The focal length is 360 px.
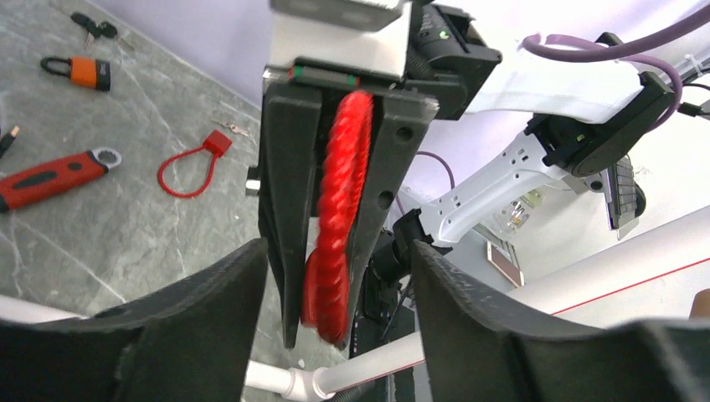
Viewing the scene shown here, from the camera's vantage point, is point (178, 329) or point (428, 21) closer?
point (178, 329)

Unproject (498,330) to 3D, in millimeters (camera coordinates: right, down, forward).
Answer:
(25, 22, 61)

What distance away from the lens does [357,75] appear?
0.511ft

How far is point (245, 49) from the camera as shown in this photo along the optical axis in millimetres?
666

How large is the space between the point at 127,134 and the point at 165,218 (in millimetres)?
135

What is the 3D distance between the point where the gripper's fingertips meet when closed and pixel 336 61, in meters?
0.077

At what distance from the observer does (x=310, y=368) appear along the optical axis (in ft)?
1.512

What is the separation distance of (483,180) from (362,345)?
29.2 centimetres

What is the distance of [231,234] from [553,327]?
48.2cm

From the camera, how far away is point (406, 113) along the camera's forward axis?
14.9 cm

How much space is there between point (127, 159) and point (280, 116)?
0.416 m

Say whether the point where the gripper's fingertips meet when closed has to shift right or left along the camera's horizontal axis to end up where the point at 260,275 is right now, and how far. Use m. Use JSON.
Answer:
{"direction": "left", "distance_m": 0.029}

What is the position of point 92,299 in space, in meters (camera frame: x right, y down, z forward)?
(-0.260, 0.095, 0.355)

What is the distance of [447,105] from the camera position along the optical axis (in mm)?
247

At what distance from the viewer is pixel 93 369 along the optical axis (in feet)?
0.171

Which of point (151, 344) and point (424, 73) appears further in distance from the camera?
point (424, 73)

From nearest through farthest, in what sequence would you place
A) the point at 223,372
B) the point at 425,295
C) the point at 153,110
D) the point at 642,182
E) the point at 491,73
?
the point at 223,372 → the point at 425,295 → the point at 491,73 → the point at 153,110 → the point at 642,182

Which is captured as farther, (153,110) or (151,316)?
(153,110)

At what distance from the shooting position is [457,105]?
0.251 meters

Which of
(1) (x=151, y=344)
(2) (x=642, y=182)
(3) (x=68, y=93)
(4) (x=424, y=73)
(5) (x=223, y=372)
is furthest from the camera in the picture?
(2) (x=642, y=182)

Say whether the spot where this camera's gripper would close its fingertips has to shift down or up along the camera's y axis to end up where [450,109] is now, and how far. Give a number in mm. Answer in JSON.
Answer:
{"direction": "up", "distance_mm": 83}

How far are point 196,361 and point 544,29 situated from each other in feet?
2.430

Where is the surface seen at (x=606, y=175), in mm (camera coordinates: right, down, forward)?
(471, -52, 668)

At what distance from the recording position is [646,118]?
35.2cm

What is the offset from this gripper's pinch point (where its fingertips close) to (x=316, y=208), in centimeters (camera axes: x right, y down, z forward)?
(-1.3, -1.5, 3.7)

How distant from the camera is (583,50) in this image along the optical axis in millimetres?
293

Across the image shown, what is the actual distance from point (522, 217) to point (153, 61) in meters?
0.977
